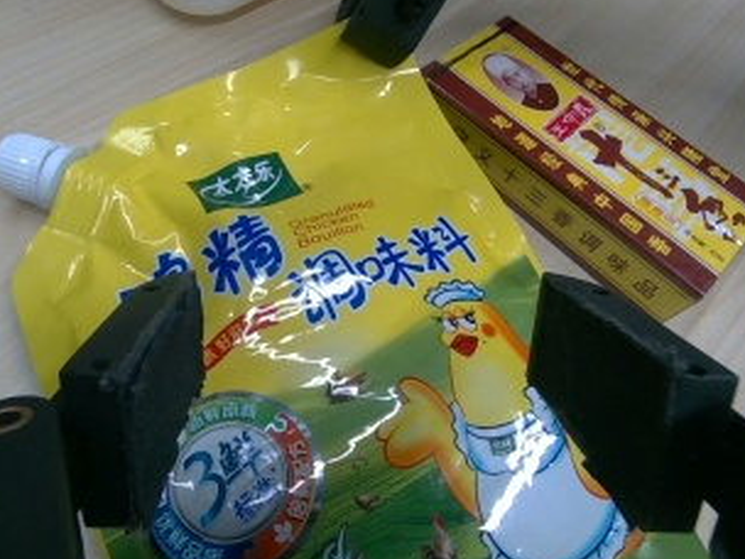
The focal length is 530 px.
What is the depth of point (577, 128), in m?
0.19
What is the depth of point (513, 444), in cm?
12.9
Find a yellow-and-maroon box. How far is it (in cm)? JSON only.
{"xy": [640, 207], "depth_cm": 17.4}
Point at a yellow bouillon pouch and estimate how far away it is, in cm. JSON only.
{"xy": [290, 182], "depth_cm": 17.0}
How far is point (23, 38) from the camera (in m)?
0.20
